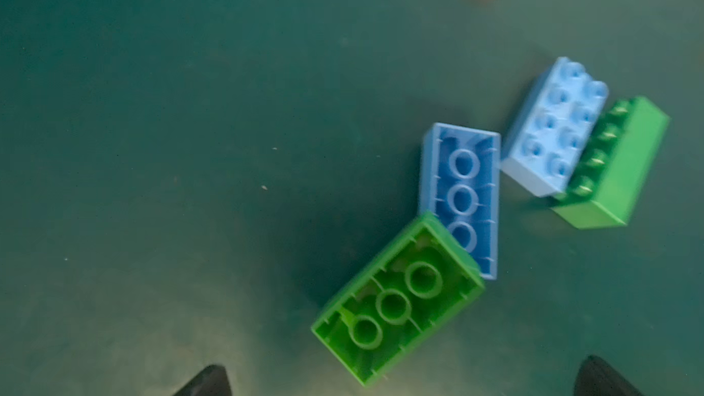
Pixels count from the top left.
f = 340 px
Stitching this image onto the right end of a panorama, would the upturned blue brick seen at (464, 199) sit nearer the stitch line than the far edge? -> no
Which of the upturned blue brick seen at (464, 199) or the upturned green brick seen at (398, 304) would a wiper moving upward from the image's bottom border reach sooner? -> the upturned green brick
